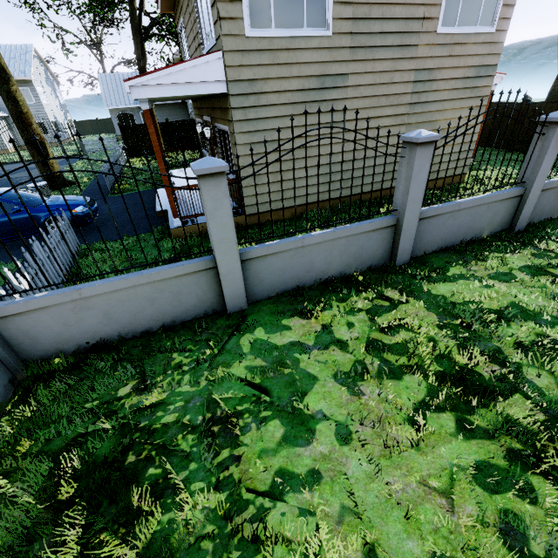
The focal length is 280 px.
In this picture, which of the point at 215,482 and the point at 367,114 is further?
the point at 367,114

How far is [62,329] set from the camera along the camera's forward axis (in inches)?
155

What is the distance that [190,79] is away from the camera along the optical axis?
19.0 ft

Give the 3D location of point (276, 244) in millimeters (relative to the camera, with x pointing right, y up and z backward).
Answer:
(-35, 553, -4477)

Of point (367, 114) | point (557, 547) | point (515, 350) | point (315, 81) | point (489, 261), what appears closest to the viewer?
point (557, 547)

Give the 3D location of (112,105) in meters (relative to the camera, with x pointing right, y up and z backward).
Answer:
(-18.84, 19.53, -31.48)

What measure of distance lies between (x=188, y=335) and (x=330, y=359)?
2.19 m

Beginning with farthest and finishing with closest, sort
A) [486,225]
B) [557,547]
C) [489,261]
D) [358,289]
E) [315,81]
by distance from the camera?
1. [315,81]
2. [486,225]
3. [489,261]
4. [358,289]
5. [557,547]

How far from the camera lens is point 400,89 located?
745 centimetres

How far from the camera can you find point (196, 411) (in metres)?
3.26

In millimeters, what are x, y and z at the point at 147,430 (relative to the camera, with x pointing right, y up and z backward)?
(-1468, -1692, -3121)

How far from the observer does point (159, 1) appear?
10.2m

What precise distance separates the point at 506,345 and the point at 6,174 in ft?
20.6

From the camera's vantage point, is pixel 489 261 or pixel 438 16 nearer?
pixel 489 261

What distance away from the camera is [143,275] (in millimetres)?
3959

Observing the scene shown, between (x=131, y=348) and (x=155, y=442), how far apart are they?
1.73m

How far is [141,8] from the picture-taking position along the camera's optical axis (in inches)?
535

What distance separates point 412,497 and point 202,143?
1406 cm

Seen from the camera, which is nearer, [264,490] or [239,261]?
[264,490]

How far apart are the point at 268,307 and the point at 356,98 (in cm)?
606

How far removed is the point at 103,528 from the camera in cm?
243

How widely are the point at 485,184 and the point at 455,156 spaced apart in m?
1.38

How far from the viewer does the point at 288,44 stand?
19.9 feet
